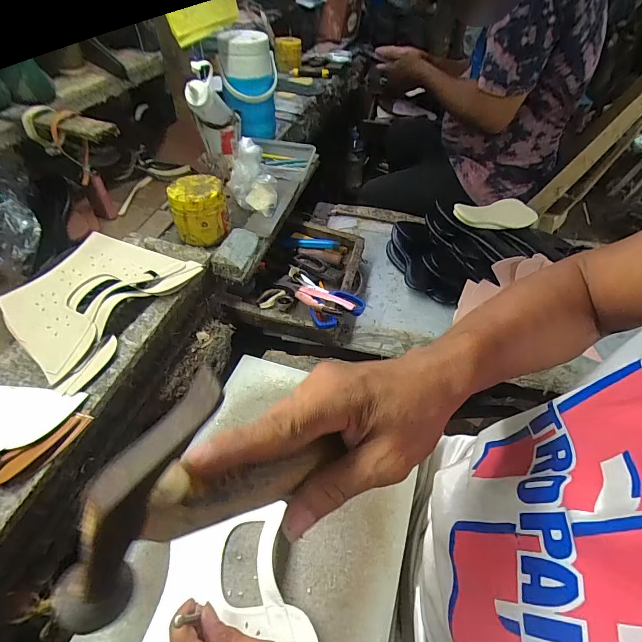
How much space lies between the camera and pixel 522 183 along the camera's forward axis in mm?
1051

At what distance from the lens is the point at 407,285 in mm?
817

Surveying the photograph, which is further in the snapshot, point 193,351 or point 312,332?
point 312,332

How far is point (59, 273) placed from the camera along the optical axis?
20.26 inches

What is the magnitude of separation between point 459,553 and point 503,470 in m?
0.083

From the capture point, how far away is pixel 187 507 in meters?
0.169

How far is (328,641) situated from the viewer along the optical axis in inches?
13.41

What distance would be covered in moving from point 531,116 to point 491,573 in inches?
41.00

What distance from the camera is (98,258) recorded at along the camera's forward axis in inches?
21.43

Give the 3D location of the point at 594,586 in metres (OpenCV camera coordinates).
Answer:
(0.168, 0.163, 0.227)

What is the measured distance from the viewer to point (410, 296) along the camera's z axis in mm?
807

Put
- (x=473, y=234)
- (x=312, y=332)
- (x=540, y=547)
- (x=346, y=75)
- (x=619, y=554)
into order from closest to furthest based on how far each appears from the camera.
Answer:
(x=619, y=554), (x=540, y=547), (x=312, y=332), (x=473, y=234), (x=346, y=75)

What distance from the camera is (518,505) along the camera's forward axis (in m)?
0.296

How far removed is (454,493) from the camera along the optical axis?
1.259 feet

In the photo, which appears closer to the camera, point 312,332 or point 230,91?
point 312,332

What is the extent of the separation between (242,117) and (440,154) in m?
0.601

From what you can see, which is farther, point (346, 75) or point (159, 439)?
point (346, 75)

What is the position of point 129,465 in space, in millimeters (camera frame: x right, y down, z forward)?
(-79, 60, 153)

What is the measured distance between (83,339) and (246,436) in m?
0.375

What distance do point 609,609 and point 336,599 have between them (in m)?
0.237

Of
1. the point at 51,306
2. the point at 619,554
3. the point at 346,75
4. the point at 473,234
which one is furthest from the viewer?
the point at 346,75

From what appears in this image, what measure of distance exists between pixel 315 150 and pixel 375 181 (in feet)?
1.280

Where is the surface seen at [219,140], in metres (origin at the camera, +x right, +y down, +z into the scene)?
(-0.217, -0.387, 0.793)
